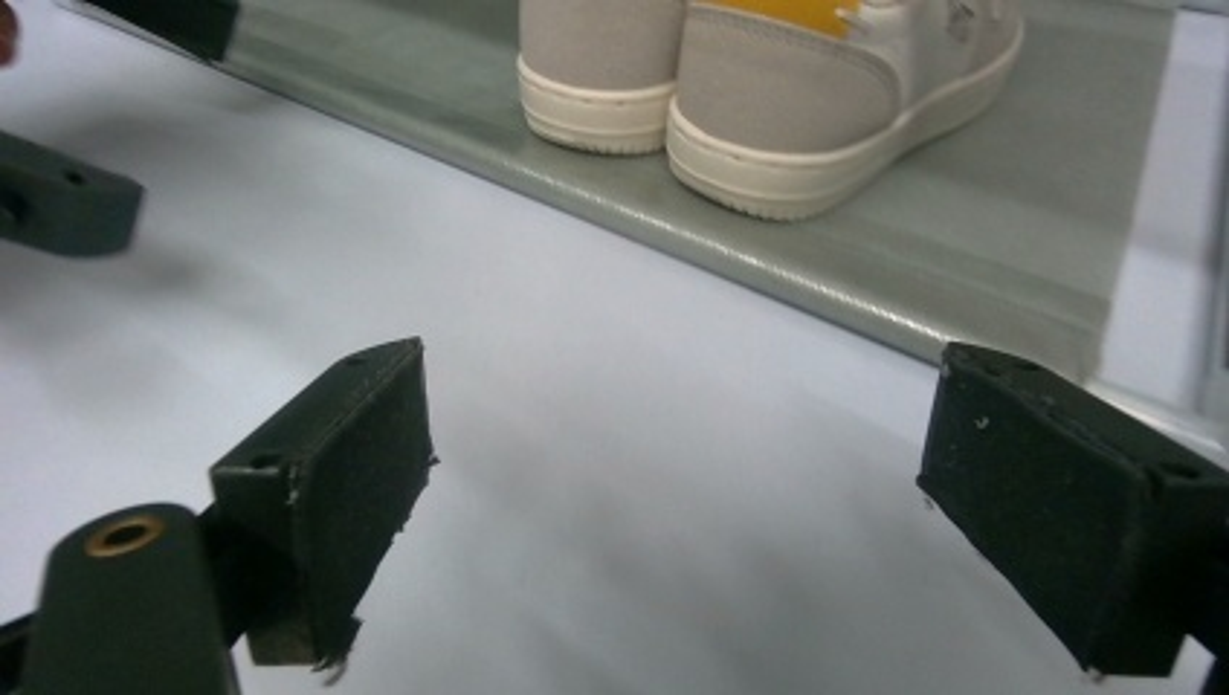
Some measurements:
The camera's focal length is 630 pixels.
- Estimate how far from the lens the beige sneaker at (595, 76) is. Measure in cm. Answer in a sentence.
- From the lens, the beige sneaker at (595, 76) is about 18.4 cm away.
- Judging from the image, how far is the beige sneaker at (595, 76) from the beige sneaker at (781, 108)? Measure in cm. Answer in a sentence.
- The real-world distance between the beige sneaker at (595, 76) and the beige sneaker at (781, 108) is approximately 5.7 cm.
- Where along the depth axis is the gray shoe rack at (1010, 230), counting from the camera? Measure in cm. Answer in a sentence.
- In camera coordinates, the gray shoe rack at (1010, 230) has a depth of 17.8 cm.
